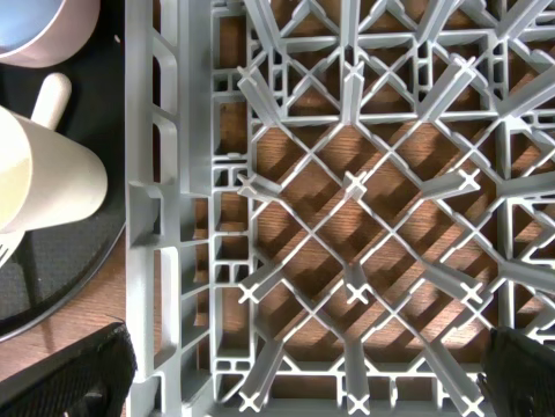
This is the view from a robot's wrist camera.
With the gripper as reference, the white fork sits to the left.
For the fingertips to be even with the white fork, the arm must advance 22cm.
